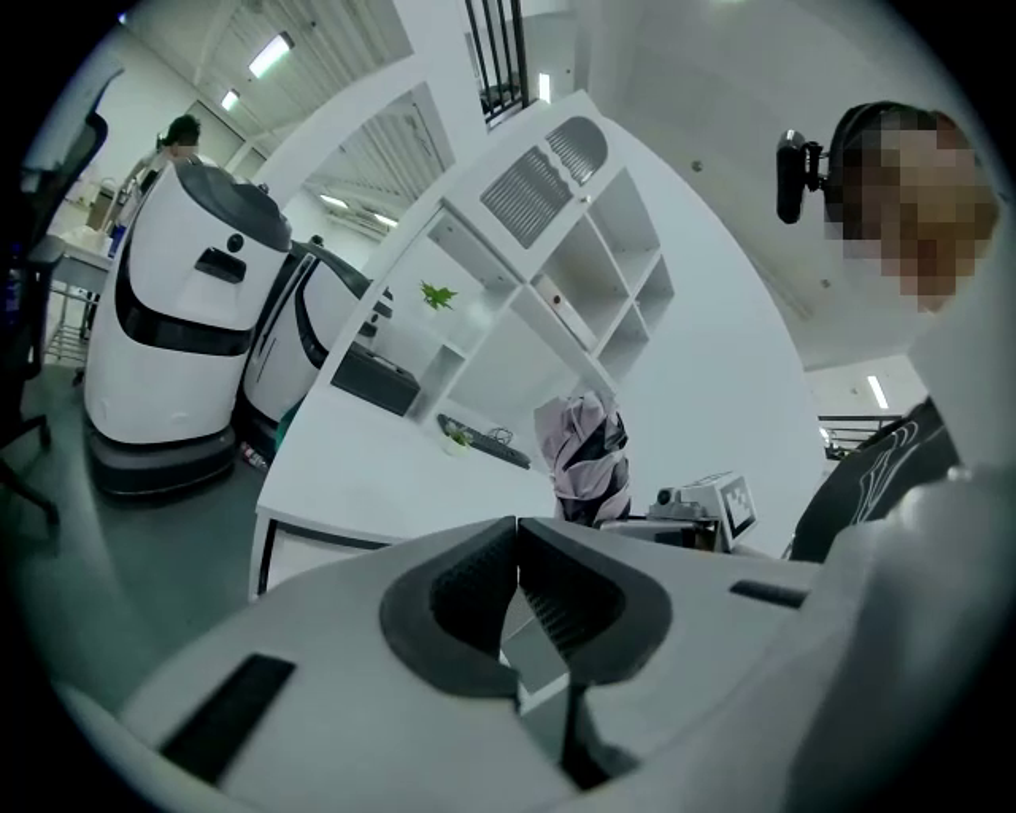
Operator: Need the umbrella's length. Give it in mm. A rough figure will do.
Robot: Approximately 107 millimetres
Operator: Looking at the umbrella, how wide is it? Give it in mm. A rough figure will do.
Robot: Approximately 65 millimetres
